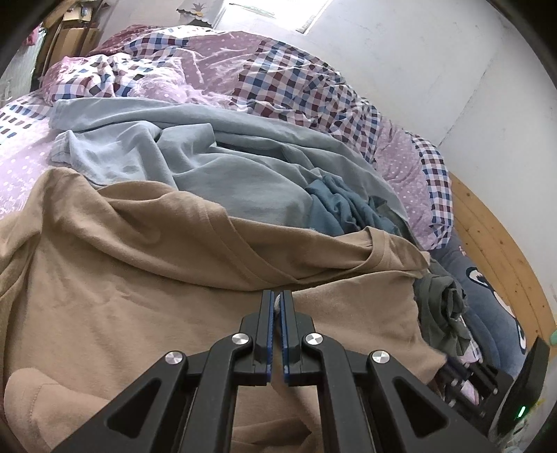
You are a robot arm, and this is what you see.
**Give the 3D distance separating the spot at 230,211 and the light blue garment near 208,154. [cm] Just the number.**
10.8

**The tan shirt near 139,278 or the teal garment near 348,209, which one's closer?**
tan shirt

**Measure how much further back the light blue garment near 208,154 is relative to the spot at 230,211. [cm] Just the number.**
4.7

**How far away does the crumpled grey-green garment near 445,313 sit from the point where this was shot (cm)? Just the number.**
28.5

